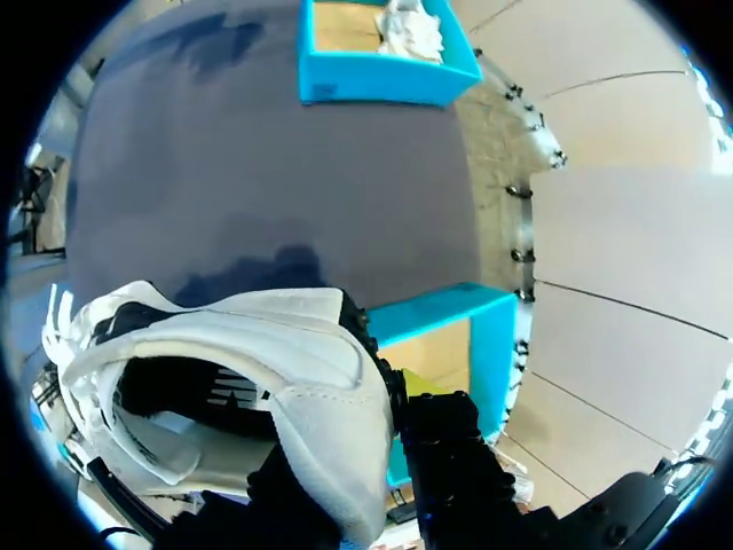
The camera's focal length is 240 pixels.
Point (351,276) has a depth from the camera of 42 centimeters.
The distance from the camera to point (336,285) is 41 centimeters.
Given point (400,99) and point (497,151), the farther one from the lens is point (497,151).
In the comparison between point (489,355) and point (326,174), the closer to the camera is point (326,174).
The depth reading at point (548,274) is 150 centimeters.
